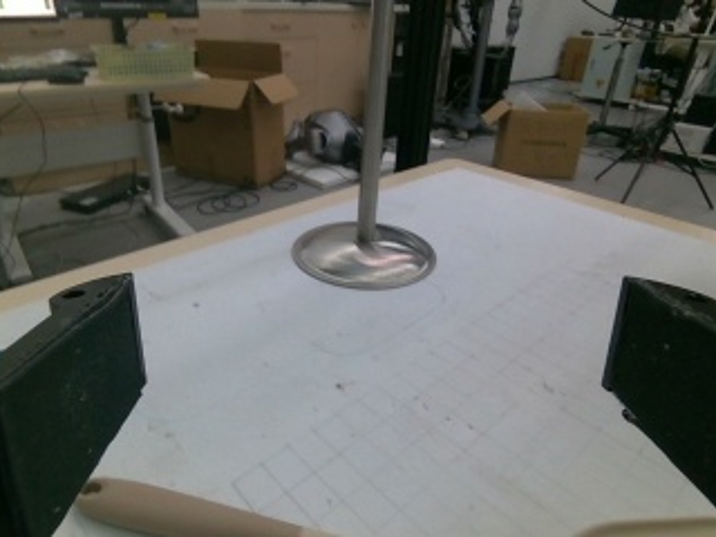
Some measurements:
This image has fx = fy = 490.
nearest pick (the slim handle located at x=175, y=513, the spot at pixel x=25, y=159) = slim handle located at x=175, y=513
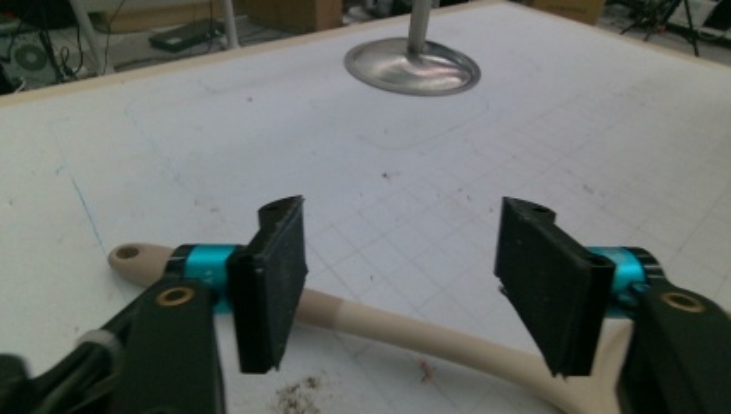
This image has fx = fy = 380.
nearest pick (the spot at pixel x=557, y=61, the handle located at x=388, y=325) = handle located at x=388, y=325
